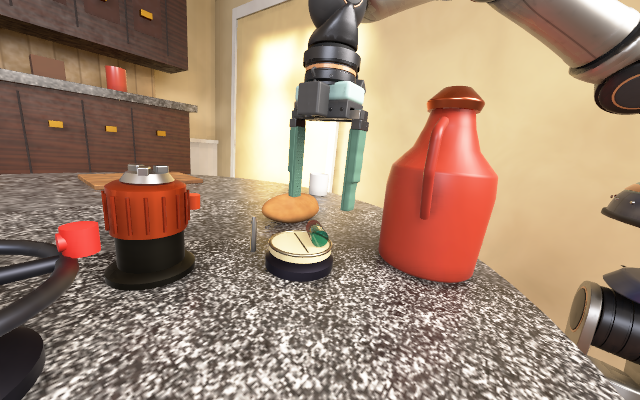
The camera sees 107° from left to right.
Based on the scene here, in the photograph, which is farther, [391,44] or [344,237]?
[391,44]

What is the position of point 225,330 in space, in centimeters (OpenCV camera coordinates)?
(-11.2, 15.5, 28.4)

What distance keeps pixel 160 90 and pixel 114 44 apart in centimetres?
72.3

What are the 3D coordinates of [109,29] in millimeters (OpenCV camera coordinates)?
(-1440, -1166, 1635)

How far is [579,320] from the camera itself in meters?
0.492

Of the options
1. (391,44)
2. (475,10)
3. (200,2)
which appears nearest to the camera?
(475,10)

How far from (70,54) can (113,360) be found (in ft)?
8.445

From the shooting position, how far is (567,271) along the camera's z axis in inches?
47.45

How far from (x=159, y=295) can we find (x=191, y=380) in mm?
155

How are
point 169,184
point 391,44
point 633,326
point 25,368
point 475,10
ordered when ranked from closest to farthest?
point 25,368
point 169,184
point 633,326
point 475,10
point 391,44

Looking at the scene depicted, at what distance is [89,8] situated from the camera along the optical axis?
5.031 ft

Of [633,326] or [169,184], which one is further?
[633,326]

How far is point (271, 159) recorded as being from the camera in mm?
2311

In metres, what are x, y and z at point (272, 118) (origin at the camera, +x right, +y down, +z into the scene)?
(-0.444, -0.762, 2.235)

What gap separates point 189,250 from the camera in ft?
1.534

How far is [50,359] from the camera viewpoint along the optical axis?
0.752 ft

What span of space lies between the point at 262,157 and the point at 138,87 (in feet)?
4.008

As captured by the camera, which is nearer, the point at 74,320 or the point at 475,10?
the point at 74,320

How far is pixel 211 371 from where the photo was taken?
23.3 cm

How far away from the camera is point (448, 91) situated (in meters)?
0.425

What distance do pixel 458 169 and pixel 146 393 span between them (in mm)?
474

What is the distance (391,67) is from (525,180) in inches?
41.02

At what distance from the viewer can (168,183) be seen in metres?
0.357
